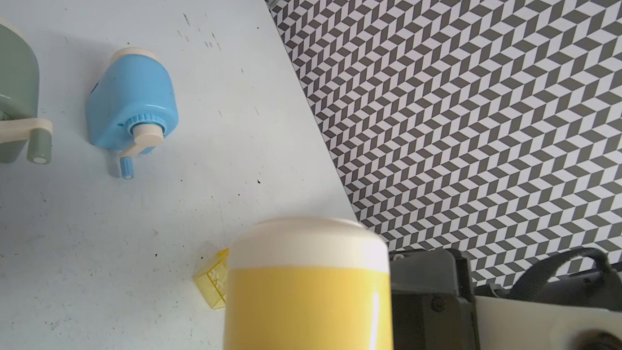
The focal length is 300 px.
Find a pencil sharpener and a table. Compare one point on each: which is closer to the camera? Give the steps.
Pencil sharpener: pixel (304, 327), depth ~ 7.2 cm
Table: pixel (21, 280), depth ~ 23.5 cm
Depths: 7.2 < 23.5
Answer: pencil sharpener
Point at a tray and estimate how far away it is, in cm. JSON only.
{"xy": [212, 285], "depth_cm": 36.3}
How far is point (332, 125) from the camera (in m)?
0.795
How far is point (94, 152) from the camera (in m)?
0.315
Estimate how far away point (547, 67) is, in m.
0.555
